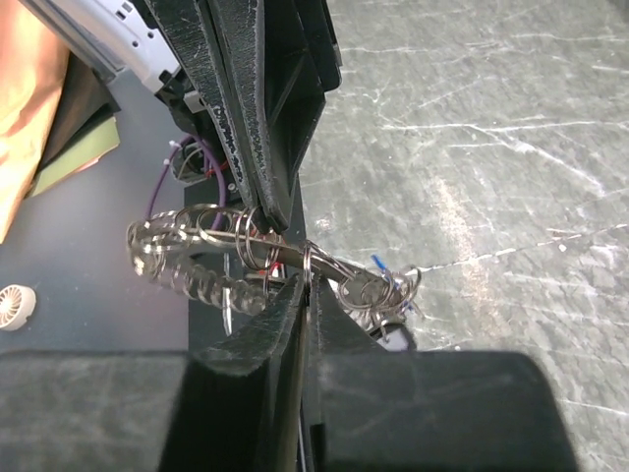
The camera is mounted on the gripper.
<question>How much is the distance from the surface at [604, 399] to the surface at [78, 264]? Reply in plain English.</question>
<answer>That's roughly 0.635 meters.</answer>
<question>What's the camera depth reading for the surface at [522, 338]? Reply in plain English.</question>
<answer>Approximately 0.351 meters.</answer>
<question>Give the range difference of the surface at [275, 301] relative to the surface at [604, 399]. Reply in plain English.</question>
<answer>Just about -0.204 meters.</answer>
